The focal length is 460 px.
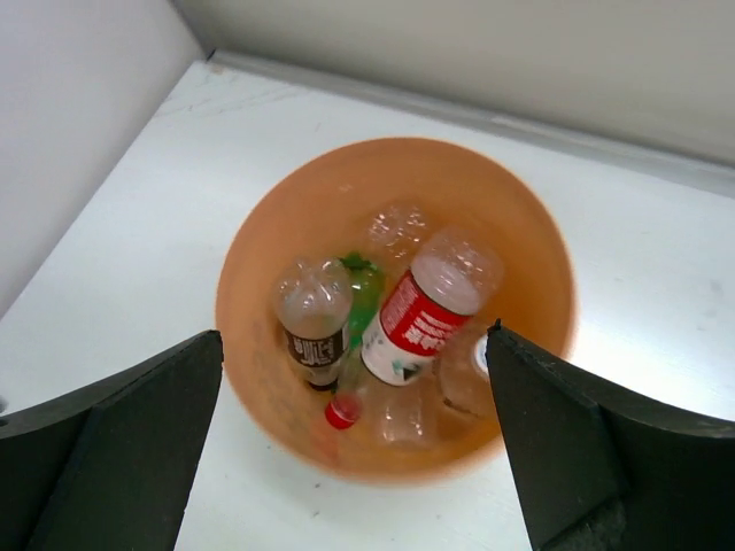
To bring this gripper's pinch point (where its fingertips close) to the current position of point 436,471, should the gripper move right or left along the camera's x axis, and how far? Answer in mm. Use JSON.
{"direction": "right", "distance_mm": 42}

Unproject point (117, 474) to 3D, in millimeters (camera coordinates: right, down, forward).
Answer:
(-49, 38, 87)

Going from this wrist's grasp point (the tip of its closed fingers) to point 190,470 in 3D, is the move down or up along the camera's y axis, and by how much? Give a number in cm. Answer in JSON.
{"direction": "down", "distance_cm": 3.2}

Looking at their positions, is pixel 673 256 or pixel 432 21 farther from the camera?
pixel 432 21

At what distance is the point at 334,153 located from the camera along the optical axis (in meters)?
0.34

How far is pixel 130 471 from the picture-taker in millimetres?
91

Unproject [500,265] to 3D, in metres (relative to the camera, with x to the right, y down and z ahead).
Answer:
(0.097, -0.010, 0.338)

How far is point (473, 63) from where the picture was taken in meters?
0.59

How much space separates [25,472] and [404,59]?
2.232 feet

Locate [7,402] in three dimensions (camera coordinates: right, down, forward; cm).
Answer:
(-47.5, 16.2, 58.9)

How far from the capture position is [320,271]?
13.54 inches

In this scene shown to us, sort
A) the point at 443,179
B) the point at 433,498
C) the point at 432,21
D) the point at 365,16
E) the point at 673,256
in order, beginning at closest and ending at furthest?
the point at 443,179, the point at 433,498, the point at 673,256, the point at 432,21, the point at 365,16

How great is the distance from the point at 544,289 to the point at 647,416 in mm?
240

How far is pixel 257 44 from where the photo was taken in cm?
76.8

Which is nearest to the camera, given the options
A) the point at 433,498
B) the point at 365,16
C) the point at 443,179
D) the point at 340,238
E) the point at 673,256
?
the point at 443,179

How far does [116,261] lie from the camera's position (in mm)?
645

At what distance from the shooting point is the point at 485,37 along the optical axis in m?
0.55

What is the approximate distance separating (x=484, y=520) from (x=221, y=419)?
305mm

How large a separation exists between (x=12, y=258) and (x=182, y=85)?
37.8cm

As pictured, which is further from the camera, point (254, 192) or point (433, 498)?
point (254, 192)

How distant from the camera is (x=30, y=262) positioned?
0.67m

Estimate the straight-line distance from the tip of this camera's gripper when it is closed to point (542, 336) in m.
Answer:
0.19

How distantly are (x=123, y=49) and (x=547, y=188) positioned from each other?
0.66 metres

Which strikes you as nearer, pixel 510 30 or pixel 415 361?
pixel 415 361

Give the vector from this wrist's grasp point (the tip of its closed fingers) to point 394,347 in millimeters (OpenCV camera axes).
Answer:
(24, 33, 199)

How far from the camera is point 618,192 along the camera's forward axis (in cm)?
54.2

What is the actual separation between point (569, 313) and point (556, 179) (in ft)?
1.16
